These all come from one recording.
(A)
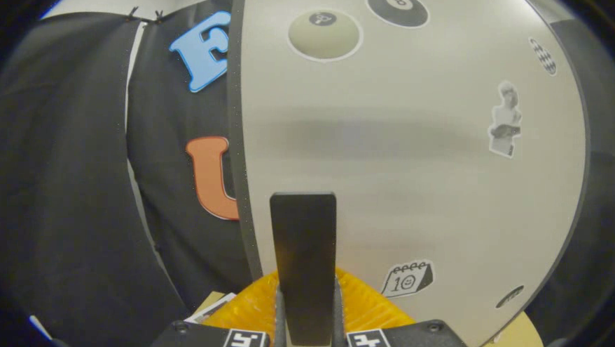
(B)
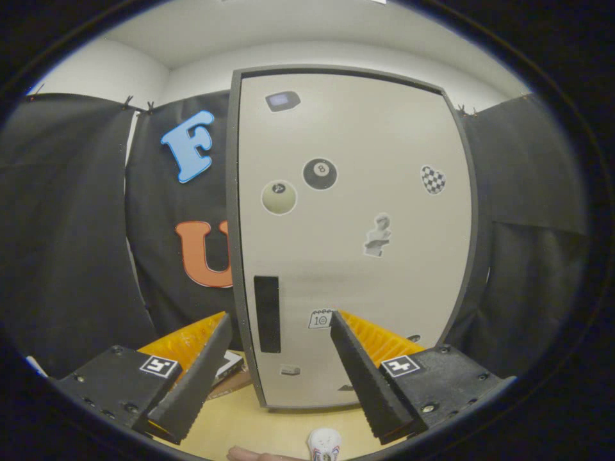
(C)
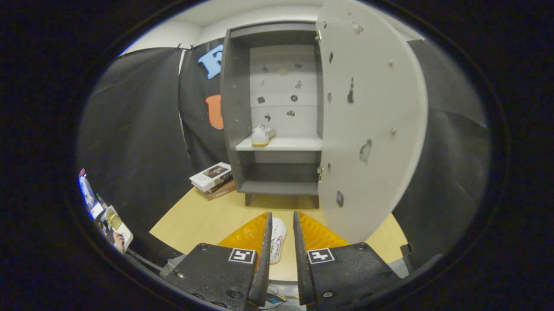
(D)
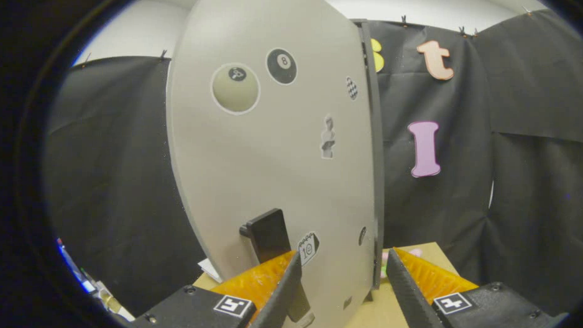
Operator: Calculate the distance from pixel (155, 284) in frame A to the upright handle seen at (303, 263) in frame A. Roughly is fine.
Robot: Close to 993 millimeters.
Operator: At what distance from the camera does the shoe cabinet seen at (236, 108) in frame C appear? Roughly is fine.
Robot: That's 529 millimeters.
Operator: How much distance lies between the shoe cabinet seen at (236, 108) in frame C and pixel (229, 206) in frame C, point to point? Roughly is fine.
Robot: I get 533 millimeters.
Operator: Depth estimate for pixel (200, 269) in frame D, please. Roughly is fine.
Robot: It's 995 millimeters away.
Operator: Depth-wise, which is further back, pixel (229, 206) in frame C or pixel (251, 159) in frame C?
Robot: Pixel (251, 159) in frame C sits farther back.
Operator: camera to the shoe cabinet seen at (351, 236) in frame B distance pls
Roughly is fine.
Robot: 291 millimeters.
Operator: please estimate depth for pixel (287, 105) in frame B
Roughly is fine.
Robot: 268 millimeters or so.
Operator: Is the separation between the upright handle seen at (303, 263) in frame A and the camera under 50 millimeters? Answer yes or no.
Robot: no
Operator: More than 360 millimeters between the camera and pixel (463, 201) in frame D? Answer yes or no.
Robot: yes
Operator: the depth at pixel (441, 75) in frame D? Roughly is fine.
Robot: Depth: 692 millimeters.
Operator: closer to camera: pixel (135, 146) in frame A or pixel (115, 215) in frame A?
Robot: The nearer one is pixel (115, 215) in frame A.
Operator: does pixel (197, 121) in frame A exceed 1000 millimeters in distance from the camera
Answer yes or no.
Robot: no
